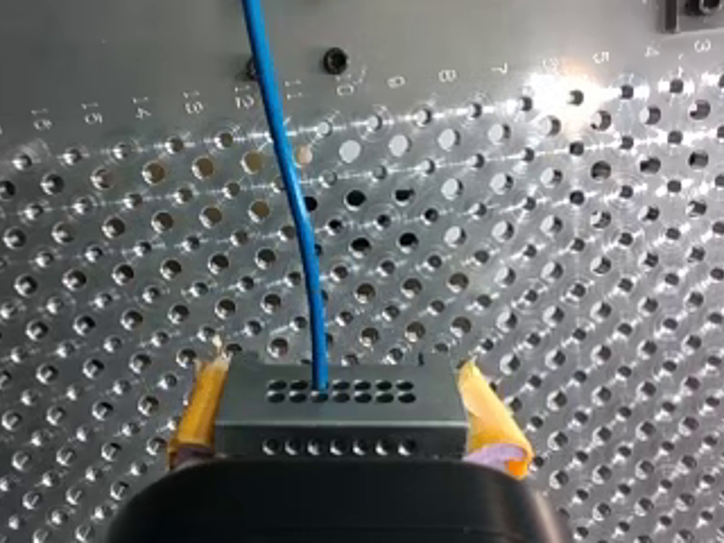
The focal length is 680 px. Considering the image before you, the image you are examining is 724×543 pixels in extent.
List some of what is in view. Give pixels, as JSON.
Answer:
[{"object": "thin blue cable", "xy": [299, 227]}, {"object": "dark grey rectangular connector", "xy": [340, 412]}]

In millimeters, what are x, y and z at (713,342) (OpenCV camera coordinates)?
(155, 32, 308)

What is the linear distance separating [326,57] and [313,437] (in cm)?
19.3

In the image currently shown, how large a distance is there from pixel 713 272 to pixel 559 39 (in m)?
0.121

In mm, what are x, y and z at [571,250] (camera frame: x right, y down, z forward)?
(88, -9, 294)

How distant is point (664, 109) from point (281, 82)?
6.02 inches

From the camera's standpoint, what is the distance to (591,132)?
0.924ft

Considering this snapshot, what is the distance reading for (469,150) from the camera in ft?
0.916

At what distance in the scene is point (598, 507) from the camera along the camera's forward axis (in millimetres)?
330

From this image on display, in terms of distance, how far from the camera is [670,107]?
0.281 m

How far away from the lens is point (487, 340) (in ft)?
0.994

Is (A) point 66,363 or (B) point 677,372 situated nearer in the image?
(A) point 66,363

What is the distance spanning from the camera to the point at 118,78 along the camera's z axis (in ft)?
0.861

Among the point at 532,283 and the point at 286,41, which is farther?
the point at 532,283

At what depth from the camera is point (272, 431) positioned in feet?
0.343

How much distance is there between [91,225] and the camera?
0.275 meters

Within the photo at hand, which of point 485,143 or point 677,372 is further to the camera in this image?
point 677,372
